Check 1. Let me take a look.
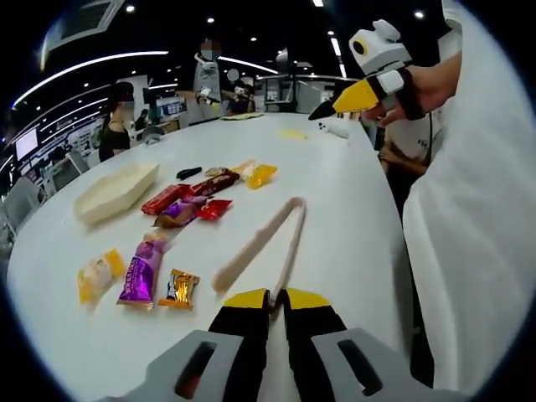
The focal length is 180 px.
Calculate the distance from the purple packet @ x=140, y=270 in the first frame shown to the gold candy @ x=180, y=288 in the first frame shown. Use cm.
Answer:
4.1 cm
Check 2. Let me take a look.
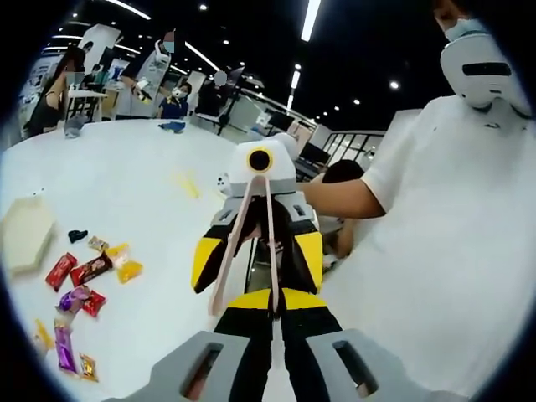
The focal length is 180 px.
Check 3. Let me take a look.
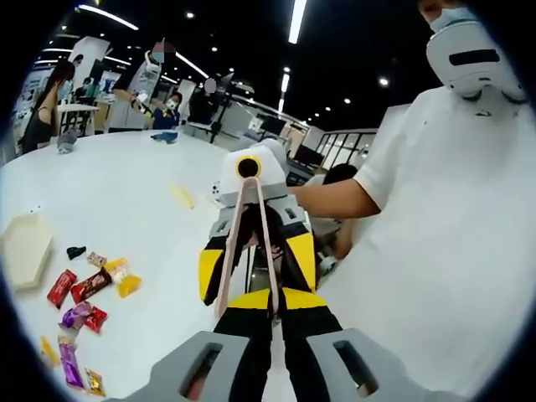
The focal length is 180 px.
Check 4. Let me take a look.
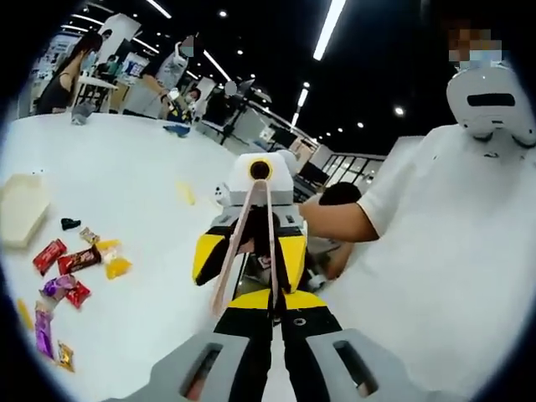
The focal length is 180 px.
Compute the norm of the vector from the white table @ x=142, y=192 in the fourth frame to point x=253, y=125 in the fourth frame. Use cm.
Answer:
553.6 cm
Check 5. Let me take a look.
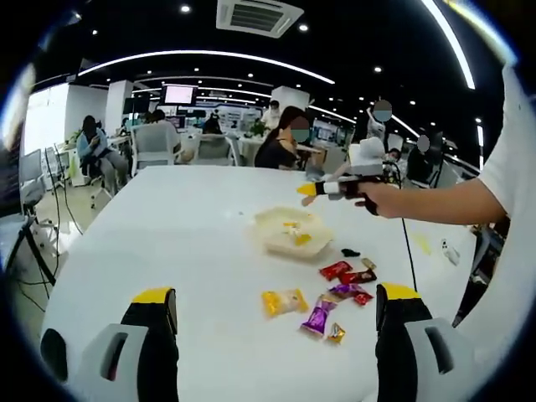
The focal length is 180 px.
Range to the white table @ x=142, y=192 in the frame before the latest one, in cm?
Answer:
40.3 cm
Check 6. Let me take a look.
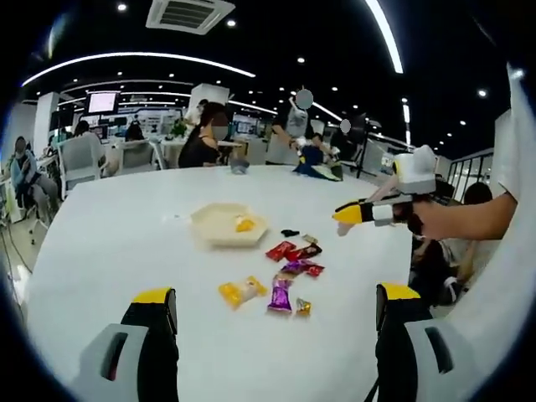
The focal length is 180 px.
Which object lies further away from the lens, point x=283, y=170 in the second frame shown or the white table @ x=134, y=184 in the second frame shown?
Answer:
the white table @ x=134, y=184 in the second frame shown
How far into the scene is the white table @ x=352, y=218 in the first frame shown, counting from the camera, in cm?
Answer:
19.7 cm
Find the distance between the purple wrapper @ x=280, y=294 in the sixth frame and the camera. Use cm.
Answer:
27.0 cm
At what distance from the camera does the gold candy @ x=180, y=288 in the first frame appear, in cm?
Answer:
11.2 cm
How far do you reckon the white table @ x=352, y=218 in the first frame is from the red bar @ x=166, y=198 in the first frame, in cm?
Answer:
24.8 cm
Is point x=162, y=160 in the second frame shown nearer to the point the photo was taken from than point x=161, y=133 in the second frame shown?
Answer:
yes
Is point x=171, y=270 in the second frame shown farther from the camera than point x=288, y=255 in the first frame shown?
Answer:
yes
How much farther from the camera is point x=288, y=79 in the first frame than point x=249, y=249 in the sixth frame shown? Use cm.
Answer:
130.7 cm
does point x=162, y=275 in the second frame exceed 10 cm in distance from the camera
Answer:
yes
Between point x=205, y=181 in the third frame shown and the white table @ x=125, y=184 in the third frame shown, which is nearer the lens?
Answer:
the white table @ x=125, y=184 in the third frame shown
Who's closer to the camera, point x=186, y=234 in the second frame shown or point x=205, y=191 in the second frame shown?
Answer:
point x=186, y=234 in the second frame shown
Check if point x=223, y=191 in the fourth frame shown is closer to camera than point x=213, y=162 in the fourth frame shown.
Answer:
yes
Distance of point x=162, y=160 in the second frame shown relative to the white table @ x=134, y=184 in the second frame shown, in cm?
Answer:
24.3 cm
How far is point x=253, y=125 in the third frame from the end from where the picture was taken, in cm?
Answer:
530.3 cm
